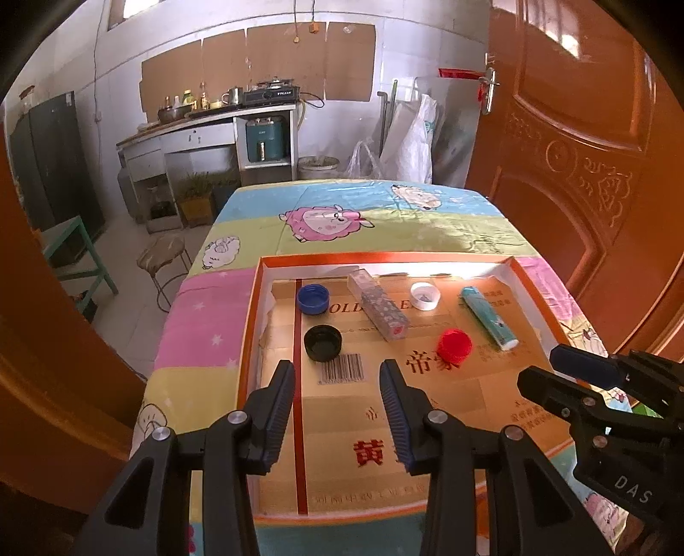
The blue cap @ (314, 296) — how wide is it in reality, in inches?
1.2 inches.
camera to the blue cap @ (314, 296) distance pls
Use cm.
24.5 centimeters.
